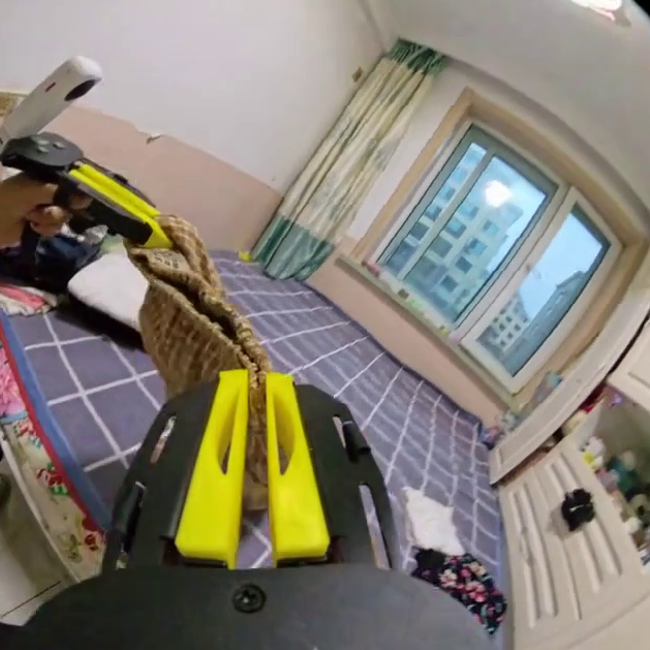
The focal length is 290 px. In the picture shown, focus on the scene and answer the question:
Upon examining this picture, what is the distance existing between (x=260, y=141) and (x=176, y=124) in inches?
26.39

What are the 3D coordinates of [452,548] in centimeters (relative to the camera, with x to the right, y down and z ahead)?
(54.8, 83.2, 87.6)

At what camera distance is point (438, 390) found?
222.1 centimetres

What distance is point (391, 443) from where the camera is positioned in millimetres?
1290

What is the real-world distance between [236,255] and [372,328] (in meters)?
1.246

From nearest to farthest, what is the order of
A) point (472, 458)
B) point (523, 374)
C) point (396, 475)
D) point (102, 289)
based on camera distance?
point (102, 289)
point (396, 475)
point (472, 458)
point (523, 374)

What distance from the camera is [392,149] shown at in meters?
2.179

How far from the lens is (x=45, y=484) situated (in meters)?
0.331

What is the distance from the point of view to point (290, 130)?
6.346 ft

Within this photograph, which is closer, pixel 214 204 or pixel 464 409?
pixel 214 204

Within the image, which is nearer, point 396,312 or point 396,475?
point 396,475

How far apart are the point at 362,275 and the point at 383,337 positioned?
0.530 meters

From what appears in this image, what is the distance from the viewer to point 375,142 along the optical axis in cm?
214.2

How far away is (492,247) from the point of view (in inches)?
90.03

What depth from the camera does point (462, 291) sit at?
239.1 centimetres

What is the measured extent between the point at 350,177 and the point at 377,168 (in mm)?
245

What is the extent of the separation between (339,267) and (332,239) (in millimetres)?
240

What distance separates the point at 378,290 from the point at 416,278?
1.370 ft

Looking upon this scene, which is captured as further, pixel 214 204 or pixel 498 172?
pixel 498 172

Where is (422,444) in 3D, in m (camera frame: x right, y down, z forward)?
(0.555, 0.631, 1.474)

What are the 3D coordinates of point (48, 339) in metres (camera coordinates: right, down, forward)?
(-0.772, 0.005, 0.575)

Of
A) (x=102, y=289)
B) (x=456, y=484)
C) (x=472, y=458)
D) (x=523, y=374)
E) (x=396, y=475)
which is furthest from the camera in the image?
(x=523, y=374)

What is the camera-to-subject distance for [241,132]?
5.343 ft
